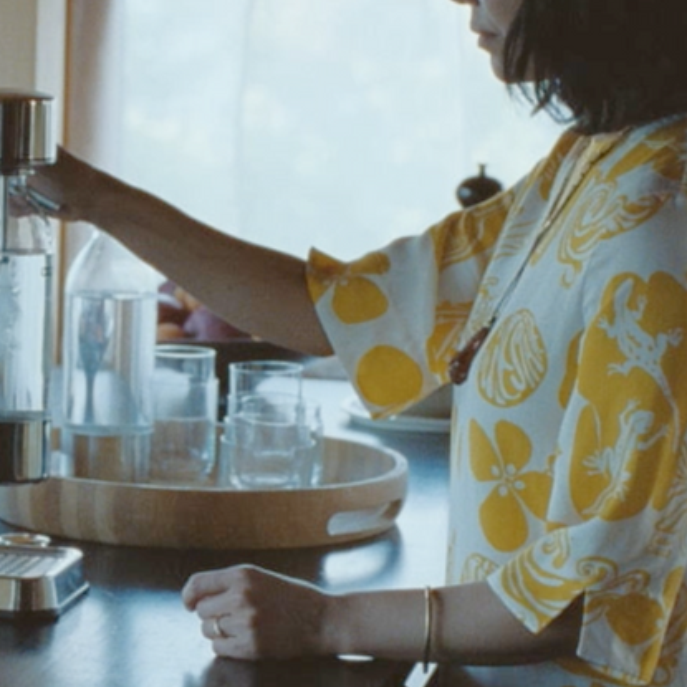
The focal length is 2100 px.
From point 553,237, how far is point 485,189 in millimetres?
1207

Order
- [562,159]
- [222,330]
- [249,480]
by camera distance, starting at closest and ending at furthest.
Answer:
[562,159], [249,480], [222,330]

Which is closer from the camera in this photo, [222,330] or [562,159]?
[562,159]

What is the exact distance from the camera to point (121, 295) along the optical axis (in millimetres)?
2239

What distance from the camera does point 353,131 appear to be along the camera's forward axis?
3.18 metres

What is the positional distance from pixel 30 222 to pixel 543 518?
0.46 meters

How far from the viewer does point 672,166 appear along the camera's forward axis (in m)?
1.53

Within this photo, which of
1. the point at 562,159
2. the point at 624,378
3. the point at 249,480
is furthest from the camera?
the point at 249,480

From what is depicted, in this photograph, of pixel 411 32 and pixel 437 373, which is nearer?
pixel 437 373

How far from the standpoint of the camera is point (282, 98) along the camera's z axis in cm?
318

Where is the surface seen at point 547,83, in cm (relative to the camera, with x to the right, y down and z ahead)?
(16, -20, 162)

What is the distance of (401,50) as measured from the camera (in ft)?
10.3

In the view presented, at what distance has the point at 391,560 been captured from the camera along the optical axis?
6.40 feet

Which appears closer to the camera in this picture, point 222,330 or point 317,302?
point 317,302

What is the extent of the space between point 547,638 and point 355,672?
15 cm

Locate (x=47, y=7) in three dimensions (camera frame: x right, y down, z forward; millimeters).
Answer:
(-422, -478, 2971)

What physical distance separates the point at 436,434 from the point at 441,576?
0.78m

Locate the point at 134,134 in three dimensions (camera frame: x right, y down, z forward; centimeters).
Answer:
(-32, -32, 321)

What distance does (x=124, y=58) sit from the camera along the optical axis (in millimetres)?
3164

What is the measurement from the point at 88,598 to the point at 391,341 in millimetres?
355

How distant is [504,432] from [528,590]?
0.54ft

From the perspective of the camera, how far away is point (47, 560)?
5.68 feet

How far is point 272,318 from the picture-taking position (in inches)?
74.8
